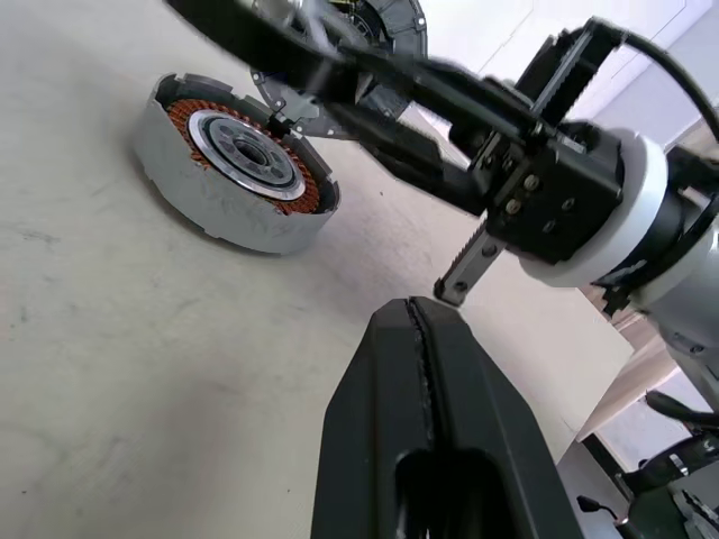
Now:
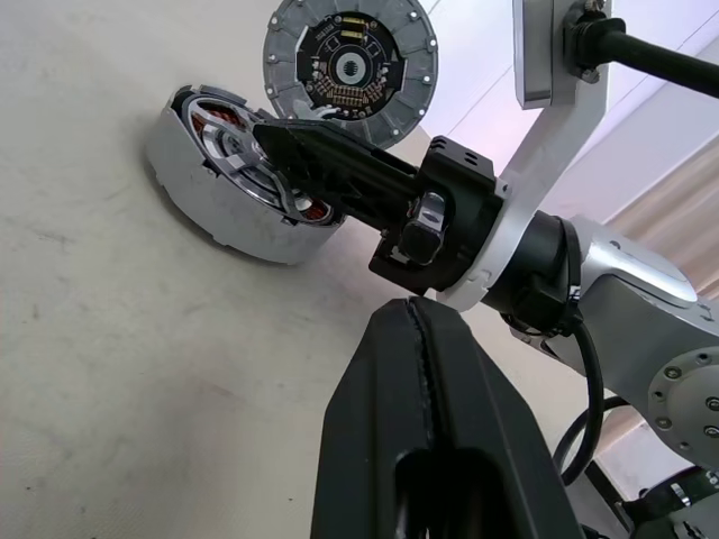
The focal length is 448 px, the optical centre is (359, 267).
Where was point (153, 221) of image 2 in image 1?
[141, 216]
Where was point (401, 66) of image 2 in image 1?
[390, 46]
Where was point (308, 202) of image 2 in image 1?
[299, 190]
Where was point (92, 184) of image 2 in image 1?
[77, 181]
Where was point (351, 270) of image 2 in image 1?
[344, 257]
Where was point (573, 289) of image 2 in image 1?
moved
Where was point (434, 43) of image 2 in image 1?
[422, 21]
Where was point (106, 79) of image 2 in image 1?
[87, 71]
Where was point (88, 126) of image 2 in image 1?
[70, 120]
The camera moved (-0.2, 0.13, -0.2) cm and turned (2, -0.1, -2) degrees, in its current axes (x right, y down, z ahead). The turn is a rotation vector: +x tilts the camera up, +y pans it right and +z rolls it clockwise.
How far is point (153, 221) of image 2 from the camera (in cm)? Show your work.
In image 1: (141, 216)
Lens distortion: small
With the camera's turn undone = (141, 216) rotated by (-2, 0.1, 2) degrees = (144, 224)
Shift in x = 144 − 153 = -9 px, too small to triangulate
Estimated depth ≈ 16.3 cm
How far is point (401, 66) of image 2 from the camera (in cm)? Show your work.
In image 1: (390, 46)
Lens distortion: small
With the camera's turn undone = (390, 46) rotated by (-2, 0.1, 2) degrees = (398, 66)
Shift in x = 398 − 401 = -3 px, too small to triangulate
Estimated depth ≈ 21.9 cm
